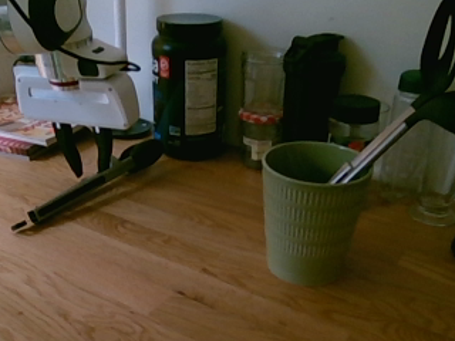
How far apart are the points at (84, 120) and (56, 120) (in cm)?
5.5
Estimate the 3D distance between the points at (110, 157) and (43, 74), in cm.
15.6
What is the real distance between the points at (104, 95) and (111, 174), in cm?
14.0
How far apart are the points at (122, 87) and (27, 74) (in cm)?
15.9
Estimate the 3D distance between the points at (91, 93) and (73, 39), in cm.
7.7
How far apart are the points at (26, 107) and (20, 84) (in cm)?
3.6
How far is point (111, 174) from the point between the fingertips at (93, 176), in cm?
3.7
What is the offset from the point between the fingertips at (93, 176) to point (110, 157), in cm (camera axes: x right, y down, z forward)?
3.3, -2.6, -4.0
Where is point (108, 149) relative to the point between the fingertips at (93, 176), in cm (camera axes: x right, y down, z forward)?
3.3, -3.5, -5.1
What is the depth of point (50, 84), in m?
0.802
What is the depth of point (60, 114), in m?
0.837
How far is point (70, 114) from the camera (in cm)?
82.8
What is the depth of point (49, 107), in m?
0.839
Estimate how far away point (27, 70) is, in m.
0.835
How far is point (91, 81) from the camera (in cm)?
76.7
